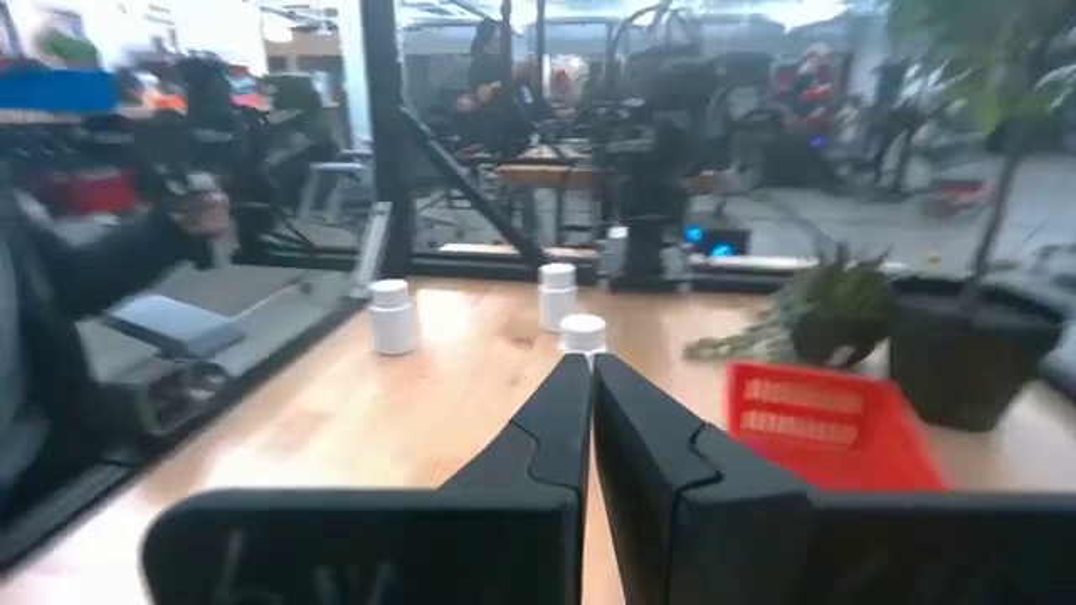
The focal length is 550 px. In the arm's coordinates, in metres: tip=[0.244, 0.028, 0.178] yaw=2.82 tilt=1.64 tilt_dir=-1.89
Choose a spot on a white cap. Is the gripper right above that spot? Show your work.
White cap: pixel (580, 326)
Where the gripper would land: below the image
Offset right in the image: about 0.027 m
Offset up in the image: about 0.327 m
Image right, in the arm's axes = (cos(yaw), sin(yaw)) = (cos(2.82), sin(2.82)) = (-0.949, 0.316)
Image up, in the arm's axes = (-sin(yaw), cos(yaw)) = (-0.316, -0.949)
Move = offset right * image right + offset up * image up = 0.027 * (-0.949, 0.316) + 0.327 * (-0.316, -0.949) = (-0.129, -0.302) m
Goal = tip + move = (0.244, 0.028) + (-0.129, -0.302) = (0.115, -0.274) m
Distance to move = sqrt((-0.129)^2 + (-0.302)^2) = 0.328 m
Lined up (within 0.02 m)? 0.328 >= 0.02, so no
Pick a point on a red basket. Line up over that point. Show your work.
Red basket: pixel (828, 422)
Where the gripper would land: below the image
Offset right in the image: about 0.205 m
Offset up in the image: about 0.257 m
Image right, in the arm's axes = (cos(yaw), sin(yaw)) = (cos(2.82), sin(2.82)) = (-0.949, 0.316)
Image up, in the arm's axes = (-sin(yaw), cos(yaw)) = (-0.316, -0.949)
Move = offset right * image right + offset up * image up = 0.205 * (-0.949, 0.316) + 0.257 * (-0.316, -0.949) = (-0.276, -0.179) m
Goal = tip + move = (0.244, 0.028) + (-0.276, -0.179) = (-0.032, -0.151) m
Distance to move = sqrt((-0.276)^2 + (-0.179)^2) = 0.329 m
Lined up already (within 0.02 m)? 0.329 >= 0.02, so no
